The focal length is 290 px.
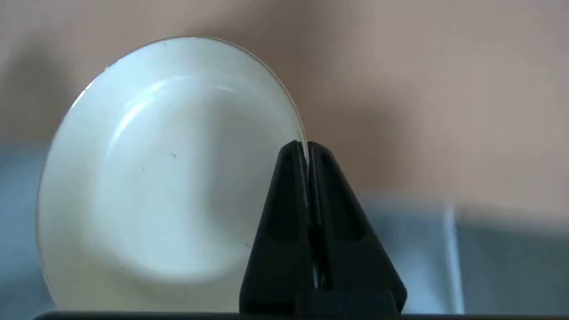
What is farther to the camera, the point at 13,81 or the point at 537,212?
the point at 13,81

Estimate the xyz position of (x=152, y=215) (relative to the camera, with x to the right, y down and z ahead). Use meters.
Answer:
(-0.075, 0.033, 0.166)

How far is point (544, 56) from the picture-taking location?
162 mm

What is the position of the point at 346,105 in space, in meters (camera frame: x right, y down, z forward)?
(0.041, -0.034, 0.190)

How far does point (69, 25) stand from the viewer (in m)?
0.30

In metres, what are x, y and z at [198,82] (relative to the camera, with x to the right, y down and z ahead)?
(-0.047, -0.043, 0.163)

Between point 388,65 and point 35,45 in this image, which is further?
point 35,45

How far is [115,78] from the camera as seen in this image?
0.16 metres

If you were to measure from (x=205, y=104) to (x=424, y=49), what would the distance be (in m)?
0.14

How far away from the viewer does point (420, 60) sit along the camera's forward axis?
0.18 metres

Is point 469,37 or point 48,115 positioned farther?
point 48,115

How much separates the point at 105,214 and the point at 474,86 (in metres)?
0.23

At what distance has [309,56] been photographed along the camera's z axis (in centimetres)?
20.5

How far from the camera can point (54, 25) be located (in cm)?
30.7

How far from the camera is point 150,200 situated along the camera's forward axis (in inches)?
6.60

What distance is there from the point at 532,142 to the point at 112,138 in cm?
23.4

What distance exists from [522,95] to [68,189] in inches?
10.13

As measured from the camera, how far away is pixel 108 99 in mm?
167

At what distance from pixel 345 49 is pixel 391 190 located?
100 mm

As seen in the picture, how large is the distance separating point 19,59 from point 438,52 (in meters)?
0.41

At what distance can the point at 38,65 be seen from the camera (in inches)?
11.82
